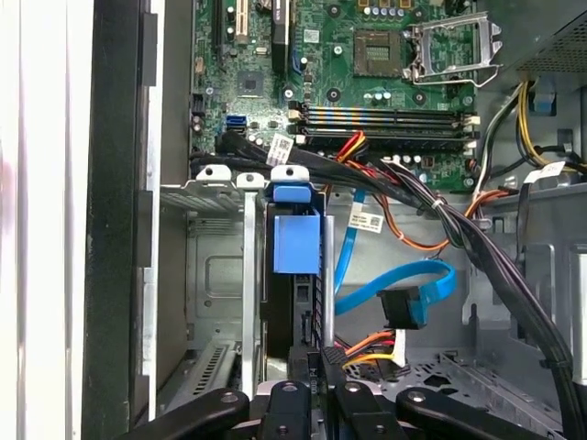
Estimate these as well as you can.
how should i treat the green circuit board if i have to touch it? gently, by the edges, with power off
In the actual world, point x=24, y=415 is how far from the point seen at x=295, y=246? It comes to 31.1 cm.
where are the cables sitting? they're inside an open grey metal computer case.
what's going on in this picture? a black gripper is reaching into an open desktop computer case with a green circuit board, bundled cables and a metal drive bay with a blue plastic piece.
